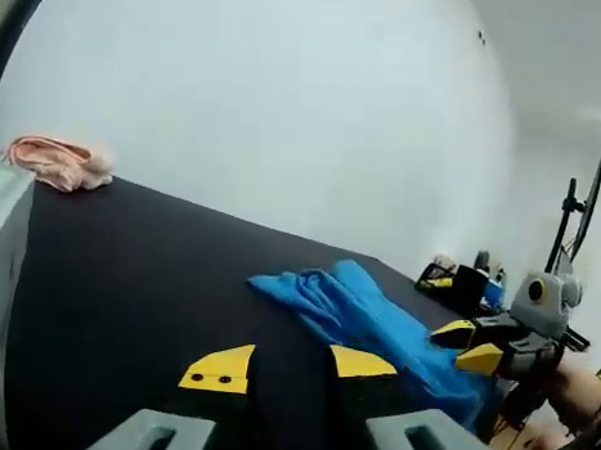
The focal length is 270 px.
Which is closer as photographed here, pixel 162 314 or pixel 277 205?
pixel 162 314

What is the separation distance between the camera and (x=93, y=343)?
111 mm

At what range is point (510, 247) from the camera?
197.9 centimetres

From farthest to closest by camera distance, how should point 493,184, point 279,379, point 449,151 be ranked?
point 493,184
point 449,151
point 279,379

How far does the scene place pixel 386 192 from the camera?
98.2 cm

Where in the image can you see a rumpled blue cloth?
[364, 320]

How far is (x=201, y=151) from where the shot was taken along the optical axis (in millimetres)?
582

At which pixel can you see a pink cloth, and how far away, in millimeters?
(61, 161), 254 millimeters

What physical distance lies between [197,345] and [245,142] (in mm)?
550

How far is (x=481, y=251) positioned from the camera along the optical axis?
2050 mm

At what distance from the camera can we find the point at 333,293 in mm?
295

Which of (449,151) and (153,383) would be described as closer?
(153,383)

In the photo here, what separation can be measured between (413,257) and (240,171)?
3.264ft

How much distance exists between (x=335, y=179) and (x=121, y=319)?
74.5 centimetres

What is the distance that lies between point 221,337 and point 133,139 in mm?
500

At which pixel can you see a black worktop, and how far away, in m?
(126, 279), 0.193 m

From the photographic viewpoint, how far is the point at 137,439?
0.04m

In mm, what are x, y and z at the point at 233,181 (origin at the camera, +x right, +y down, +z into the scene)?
(-165, -107, 653)

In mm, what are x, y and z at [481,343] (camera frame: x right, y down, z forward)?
(203, 130, 230)

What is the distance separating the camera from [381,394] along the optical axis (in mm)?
65
